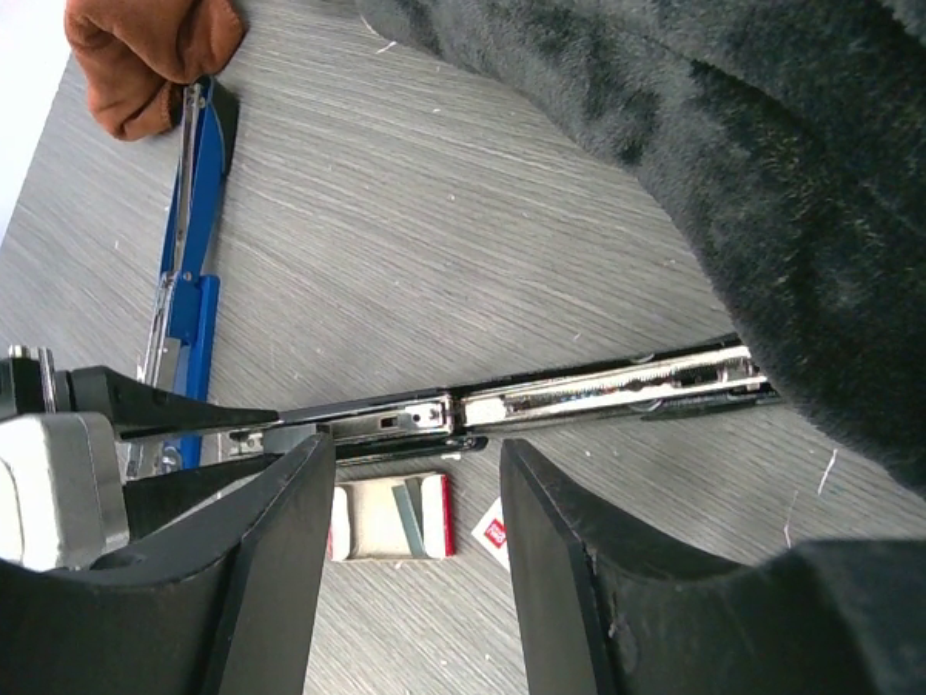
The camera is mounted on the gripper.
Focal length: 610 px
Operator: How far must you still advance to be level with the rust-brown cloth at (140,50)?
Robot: Close to 34.7 centimeters.
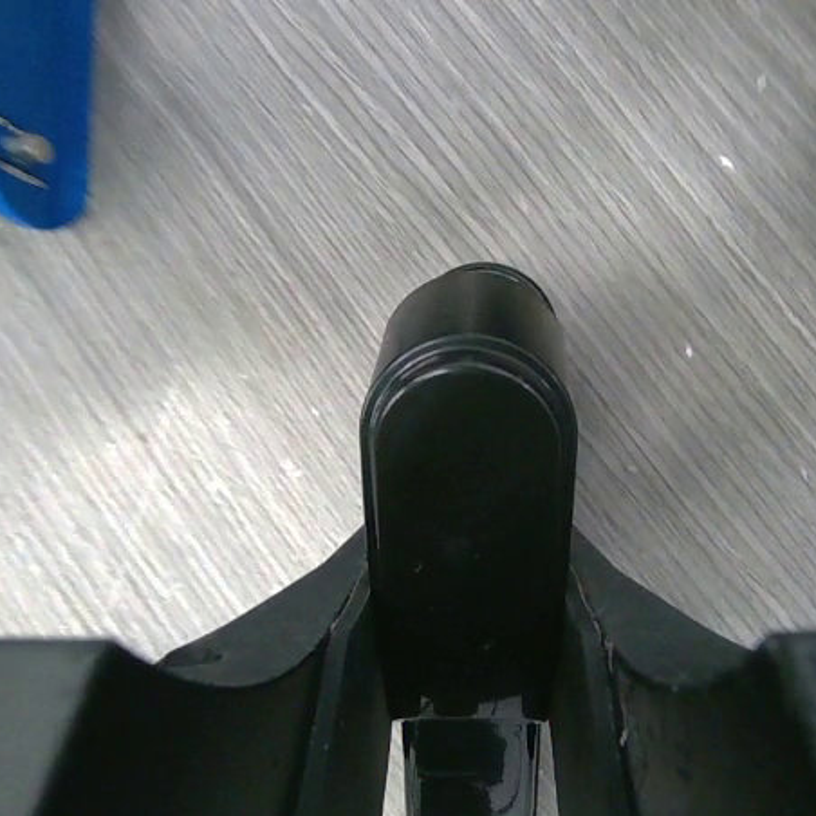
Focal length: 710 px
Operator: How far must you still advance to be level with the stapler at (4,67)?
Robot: Close to 10.7 centimeters.
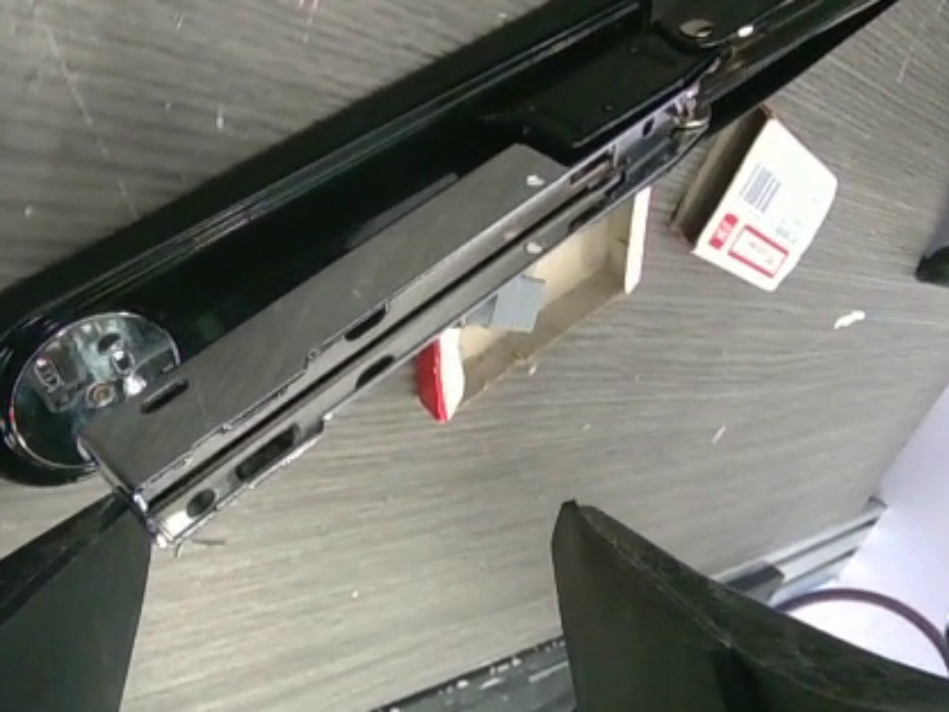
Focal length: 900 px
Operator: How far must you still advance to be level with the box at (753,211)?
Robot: Close to 12.2 centimeters.
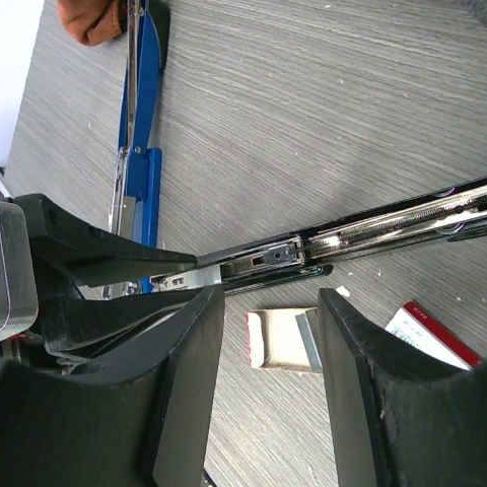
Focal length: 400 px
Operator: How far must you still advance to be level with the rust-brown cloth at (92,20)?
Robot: Close to 34.1 centimeters.
